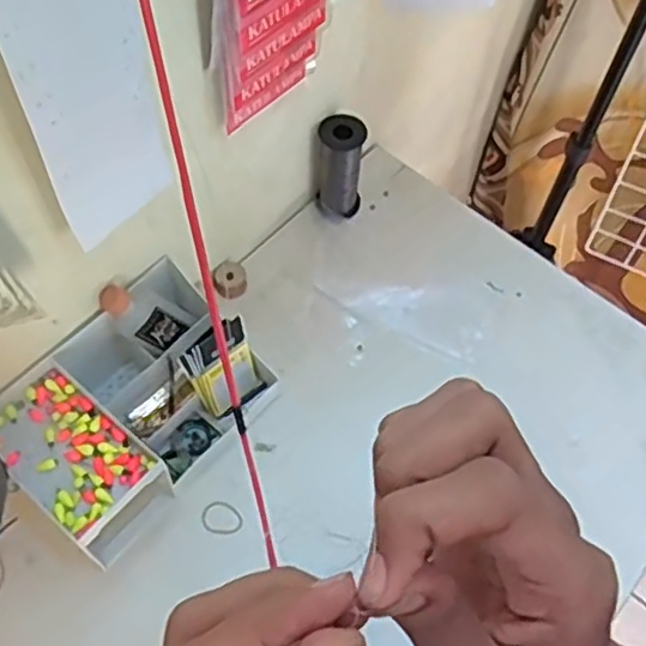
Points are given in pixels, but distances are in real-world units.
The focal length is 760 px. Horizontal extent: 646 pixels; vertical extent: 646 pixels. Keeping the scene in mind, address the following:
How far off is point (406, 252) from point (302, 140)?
0.167m

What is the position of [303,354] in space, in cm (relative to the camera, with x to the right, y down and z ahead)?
(-1.9, 3.1, 76.7)

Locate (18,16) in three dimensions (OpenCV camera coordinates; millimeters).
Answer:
(-158, -159, 397)

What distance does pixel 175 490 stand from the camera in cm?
68.3

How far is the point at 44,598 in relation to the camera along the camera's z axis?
63.1 cm

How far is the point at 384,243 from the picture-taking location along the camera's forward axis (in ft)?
2.753

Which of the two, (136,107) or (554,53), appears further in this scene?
(554,53)

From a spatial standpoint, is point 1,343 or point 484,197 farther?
point 484,197

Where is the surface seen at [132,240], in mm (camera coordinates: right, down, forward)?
(-164, -71, 659)

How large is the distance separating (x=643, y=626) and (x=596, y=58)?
3.049 ft

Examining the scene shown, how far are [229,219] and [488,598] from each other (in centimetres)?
59.3

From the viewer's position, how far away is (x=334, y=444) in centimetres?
74.2

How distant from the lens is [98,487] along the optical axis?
61.3 centimetres

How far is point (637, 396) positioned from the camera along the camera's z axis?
74.7 cm

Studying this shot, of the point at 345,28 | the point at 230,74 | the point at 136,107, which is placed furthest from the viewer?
the point at 345,28

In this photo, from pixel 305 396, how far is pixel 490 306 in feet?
0.717

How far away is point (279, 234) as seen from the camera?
2.724 ft

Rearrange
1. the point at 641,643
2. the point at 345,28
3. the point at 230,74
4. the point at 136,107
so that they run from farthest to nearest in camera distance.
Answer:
the point at 641,643 → the point at 345,28 → the point at 230,74 → the point at 136,107

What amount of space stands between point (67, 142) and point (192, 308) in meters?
0.280

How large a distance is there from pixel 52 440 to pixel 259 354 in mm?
217

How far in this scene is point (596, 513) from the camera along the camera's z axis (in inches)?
28.57

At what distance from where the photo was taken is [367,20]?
0.725 meters

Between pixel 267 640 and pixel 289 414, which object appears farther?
pixel 289 414
